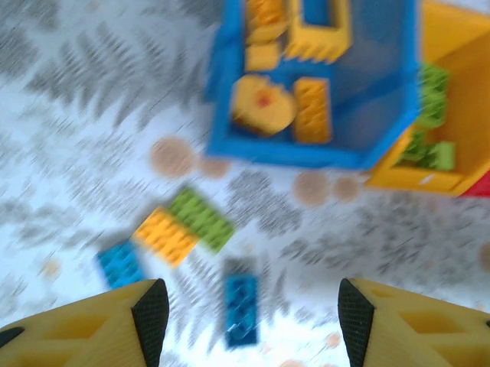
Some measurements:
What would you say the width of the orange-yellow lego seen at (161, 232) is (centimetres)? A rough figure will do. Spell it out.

Three centimetres.

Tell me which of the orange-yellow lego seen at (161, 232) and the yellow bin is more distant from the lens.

The yellow bin.

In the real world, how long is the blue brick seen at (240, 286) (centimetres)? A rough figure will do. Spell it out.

Seven centimetres.

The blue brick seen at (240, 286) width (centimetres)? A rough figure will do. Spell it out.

Three centimetres.

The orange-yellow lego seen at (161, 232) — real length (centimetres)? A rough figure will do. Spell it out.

Five centimetres.

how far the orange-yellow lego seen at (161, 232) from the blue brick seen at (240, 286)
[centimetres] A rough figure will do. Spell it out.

Nine centimetres.

